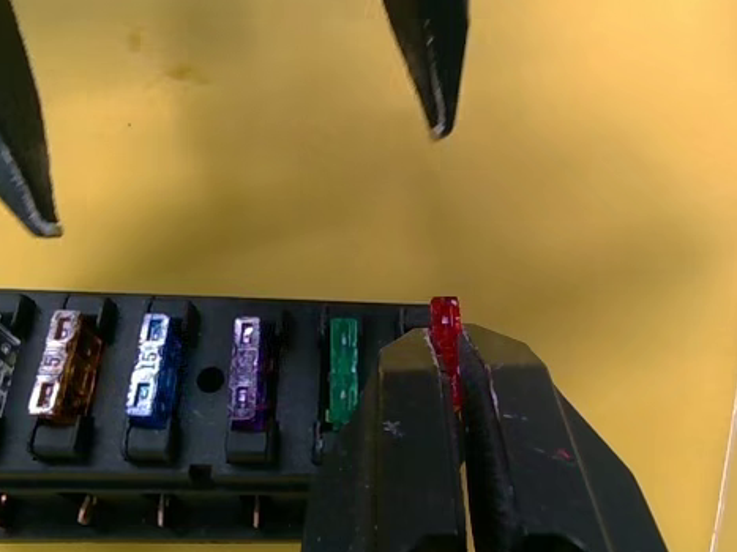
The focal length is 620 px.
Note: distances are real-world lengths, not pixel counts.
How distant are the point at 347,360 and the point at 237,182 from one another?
0.220 ft

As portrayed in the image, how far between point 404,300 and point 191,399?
5.7 centimetres

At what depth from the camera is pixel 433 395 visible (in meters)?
0.072

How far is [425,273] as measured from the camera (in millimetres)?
154

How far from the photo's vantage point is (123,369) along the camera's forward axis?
0.118 metres

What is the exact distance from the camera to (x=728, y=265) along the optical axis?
0.543 ft

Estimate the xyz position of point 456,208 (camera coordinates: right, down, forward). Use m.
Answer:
(0.023, -0.018, 0.164)

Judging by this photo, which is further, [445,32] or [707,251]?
[707,251]

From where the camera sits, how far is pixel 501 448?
66mm

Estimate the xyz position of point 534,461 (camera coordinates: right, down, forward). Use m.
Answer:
(0.017, 0.020, 0.064)

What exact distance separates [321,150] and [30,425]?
96 mm

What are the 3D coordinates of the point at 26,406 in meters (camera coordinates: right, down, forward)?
(-0.063, 0.024, 0.113)

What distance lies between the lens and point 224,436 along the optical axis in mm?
111

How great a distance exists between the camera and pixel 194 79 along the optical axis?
0.175m

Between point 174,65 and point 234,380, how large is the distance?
10.7 centimetres

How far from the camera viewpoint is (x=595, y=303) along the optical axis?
15.5 cm

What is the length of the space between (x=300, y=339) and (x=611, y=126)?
0.396 ft

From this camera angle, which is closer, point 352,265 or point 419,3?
point 419,3

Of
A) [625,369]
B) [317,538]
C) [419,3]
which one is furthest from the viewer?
[625,369]

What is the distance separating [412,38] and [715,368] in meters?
0.111

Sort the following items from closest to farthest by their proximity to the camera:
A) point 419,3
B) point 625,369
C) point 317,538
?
point 317,538 → point 419,3 → point 625,369

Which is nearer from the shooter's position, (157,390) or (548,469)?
(548,469)

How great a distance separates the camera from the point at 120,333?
12.2 centimetres
